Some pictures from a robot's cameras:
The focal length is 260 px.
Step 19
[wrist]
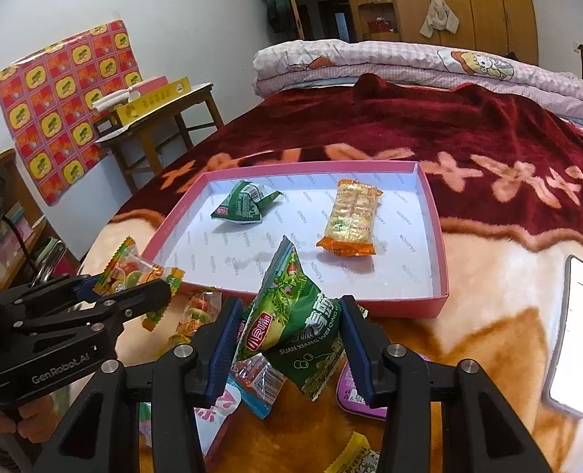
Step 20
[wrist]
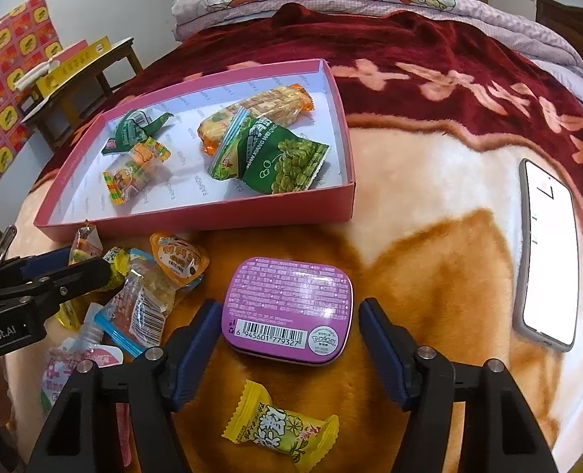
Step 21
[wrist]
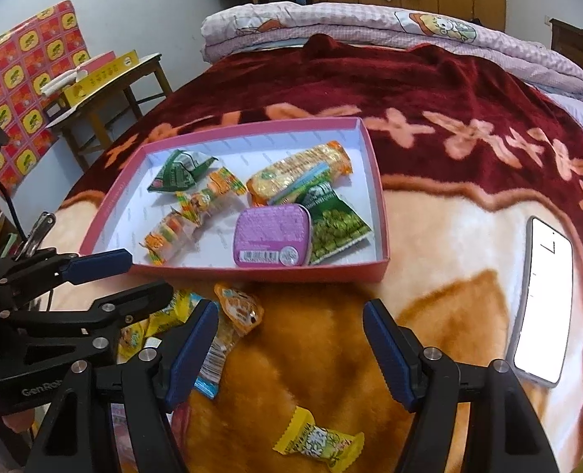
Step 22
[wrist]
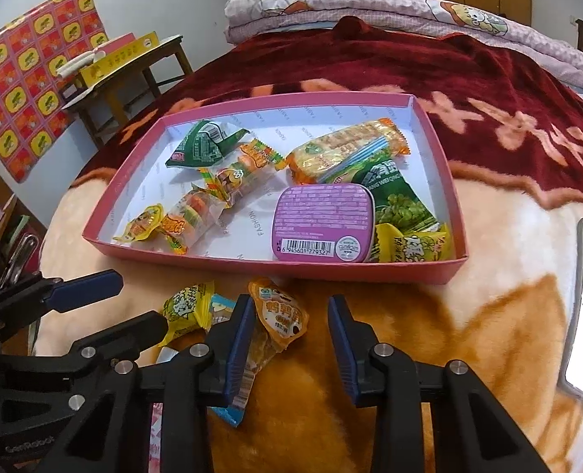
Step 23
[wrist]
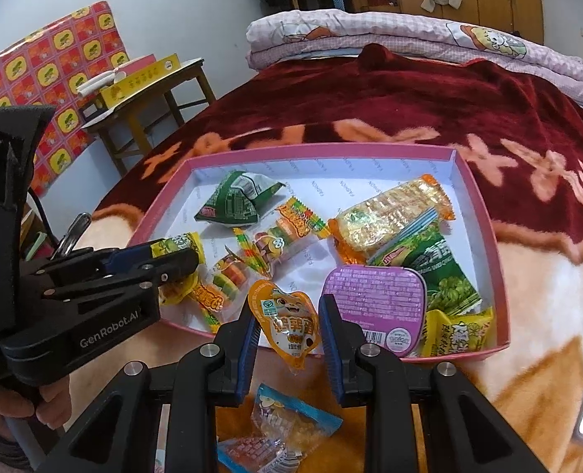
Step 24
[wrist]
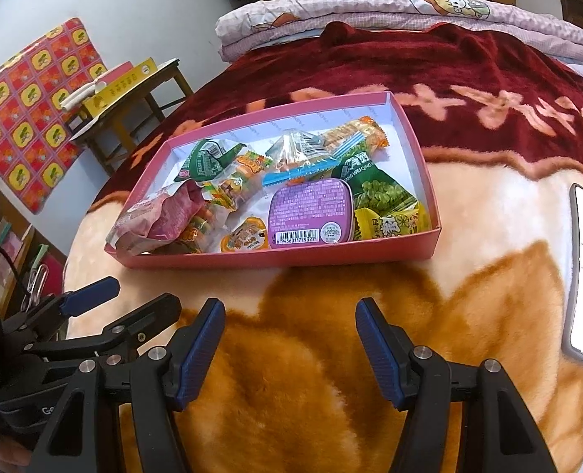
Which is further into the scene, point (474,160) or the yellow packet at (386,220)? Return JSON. {"result": "point (474,160)"}
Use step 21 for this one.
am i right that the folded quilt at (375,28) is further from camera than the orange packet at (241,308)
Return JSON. {"result": true}
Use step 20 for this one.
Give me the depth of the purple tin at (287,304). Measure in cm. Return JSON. {"result_cm": 10.9}
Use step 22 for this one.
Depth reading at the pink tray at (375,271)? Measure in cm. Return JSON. {"result_cm": 12.1}
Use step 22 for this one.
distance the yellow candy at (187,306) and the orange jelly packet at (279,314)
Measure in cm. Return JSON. {"result_cm": 5.6}
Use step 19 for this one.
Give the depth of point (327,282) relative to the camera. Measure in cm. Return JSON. {"result_cm": 20.9}
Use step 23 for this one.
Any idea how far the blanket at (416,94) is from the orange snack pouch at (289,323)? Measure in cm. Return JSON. {"result_cm": 44.5}
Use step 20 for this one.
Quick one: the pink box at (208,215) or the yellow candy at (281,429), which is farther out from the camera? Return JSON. {"result": "pink box"}
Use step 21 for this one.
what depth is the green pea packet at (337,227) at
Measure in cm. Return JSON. {"result_cm": 17.9}
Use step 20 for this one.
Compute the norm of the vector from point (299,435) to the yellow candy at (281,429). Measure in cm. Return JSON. {"result_cm": 0.8}
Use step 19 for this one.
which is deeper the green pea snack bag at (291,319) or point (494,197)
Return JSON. {"result": "point (494,197)"}
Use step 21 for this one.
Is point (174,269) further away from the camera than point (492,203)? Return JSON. {"result": false}
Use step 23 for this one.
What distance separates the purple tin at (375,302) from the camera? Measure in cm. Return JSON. {"result_cm": 12.3}
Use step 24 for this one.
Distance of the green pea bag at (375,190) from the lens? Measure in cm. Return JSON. {"result_cm": 15.7}
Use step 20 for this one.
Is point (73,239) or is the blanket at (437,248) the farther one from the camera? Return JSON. {"result": "point (73,239)"}
